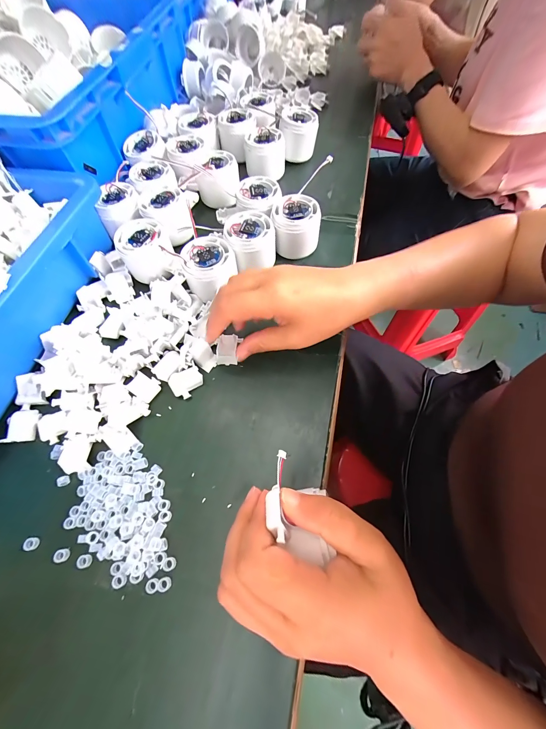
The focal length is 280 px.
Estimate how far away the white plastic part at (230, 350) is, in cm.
29.7
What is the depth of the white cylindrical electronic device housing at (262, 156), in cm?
41.9
